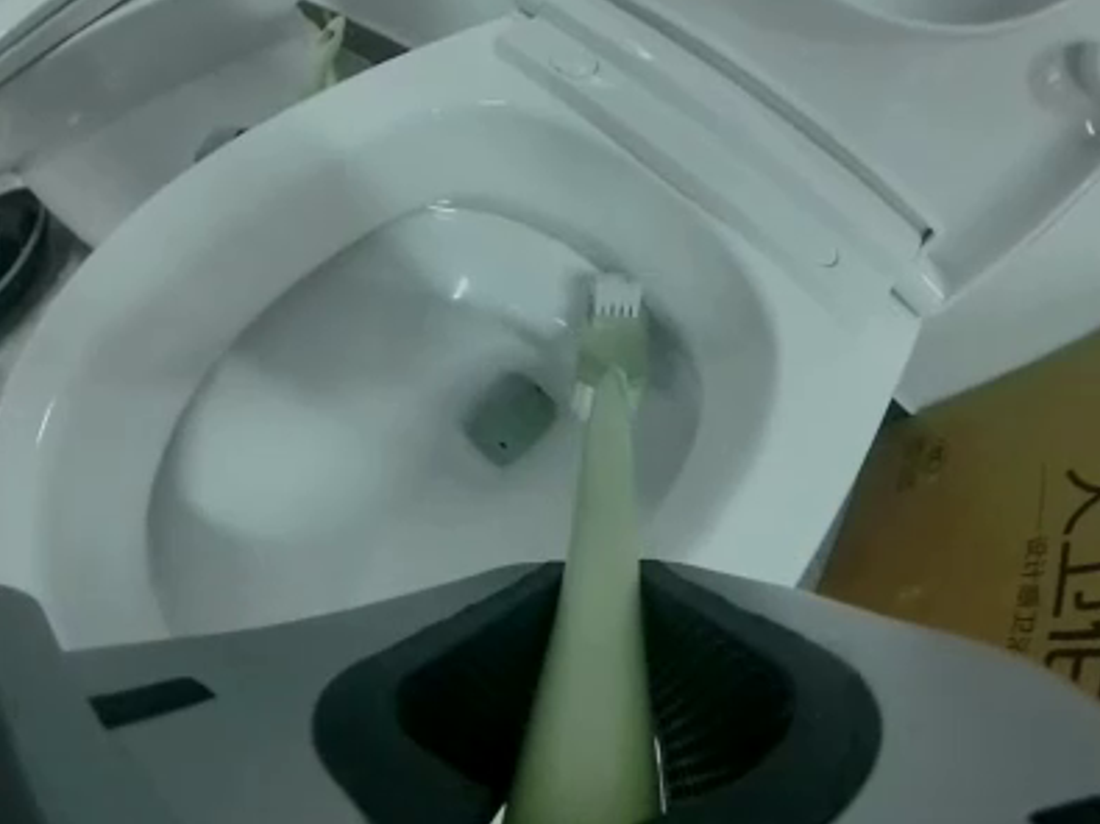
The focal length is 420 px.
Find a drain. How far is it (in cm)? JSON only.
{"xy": [508, 421], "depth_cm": 41.1}
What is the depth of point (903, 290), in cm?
22.6
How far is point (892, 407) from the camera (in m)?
0.675
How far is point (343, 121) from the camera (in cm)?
19.4
